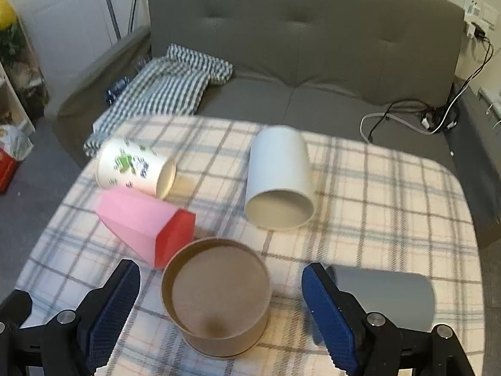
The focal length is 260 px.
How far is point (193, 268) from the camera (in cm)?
17.5
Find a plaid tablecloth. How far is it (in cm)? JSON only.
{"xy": [384, 206], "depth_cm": 28.6}
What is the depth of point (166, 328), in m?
0.223
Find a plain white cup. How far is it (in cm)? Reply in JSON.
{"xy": [279, 176], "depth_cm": 24.1}
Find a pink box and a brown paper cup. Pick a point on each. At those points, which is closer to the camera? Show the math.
Pink box: pixel (147, 223), depth: about 22.9 cm
Brown paper cup: pixel (218, 299), depth: about 16.1 cm
Compare the depths: 16.1 < 22.9
Answer: brown paper cup
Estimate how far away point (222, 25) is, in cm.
78.4
